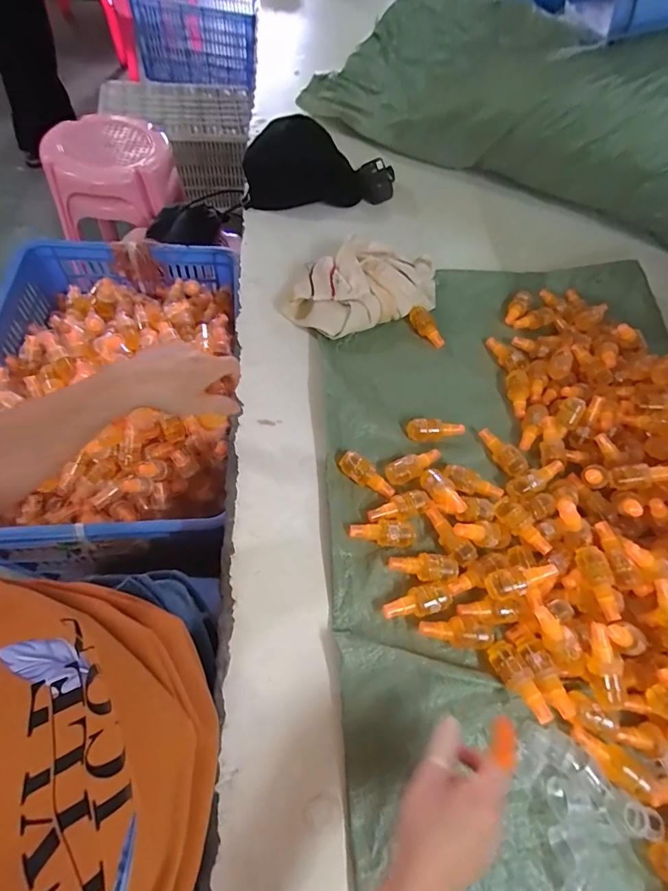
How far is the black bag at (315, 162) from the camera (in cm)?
79.2
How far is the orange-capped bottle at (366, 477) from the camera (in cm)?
52.7
